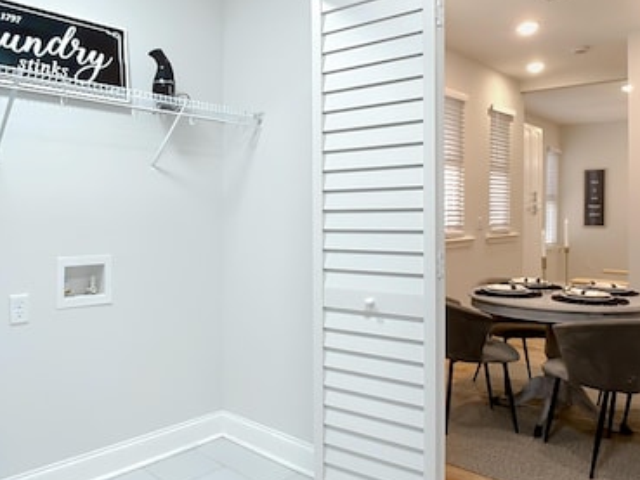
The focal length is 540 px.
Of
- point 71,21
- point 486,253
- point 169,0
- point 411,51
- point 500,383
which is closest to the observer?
point 411,51

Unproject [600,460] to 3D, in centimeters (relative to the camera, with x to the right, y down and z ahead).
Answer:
(143, 112, 298)

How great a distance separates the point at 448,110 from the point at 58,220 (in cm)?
361

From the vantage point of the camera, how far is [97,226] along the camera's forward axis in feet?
8.04

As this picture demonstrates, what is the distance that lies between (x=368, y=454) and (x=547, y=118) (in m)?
8.39

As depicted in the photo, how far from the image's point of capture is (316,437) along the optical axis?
2034 mm

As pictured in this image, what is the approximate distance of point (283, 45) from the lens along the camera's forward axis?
2.69 m

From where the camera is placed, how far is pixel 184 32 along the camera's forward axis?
2776mm

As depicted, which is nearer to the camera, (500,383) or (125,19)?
(125,19)

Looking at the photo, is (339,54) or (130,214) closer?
(339,54)

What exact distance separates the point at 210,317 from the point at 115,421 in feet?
2.37

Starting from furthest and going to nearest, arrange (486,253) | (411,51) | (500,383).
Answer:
(486,253) > (500,383) > (411,51)

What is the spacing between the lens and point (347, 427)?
1957 mm

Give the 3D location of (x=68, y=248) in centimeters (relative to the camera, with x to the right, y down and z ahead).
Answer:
(-115, 4, 234)

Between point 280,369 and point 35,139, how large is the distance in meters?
1.61

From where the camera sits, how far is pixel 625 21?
13.8ft

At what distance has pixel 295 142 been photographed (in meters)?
2.67

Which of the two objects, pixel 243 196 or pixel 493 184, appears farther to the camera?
pixel 493 184

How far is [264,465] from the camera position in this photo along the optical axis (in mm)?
2736

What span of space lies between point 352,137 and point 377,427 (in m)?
1.00

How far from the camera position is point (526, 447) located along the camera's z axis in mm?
3119

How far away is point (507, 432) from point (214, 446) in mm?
1718

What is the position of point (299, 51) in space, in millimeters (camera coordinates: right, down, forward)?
(-112, -946, 2629)
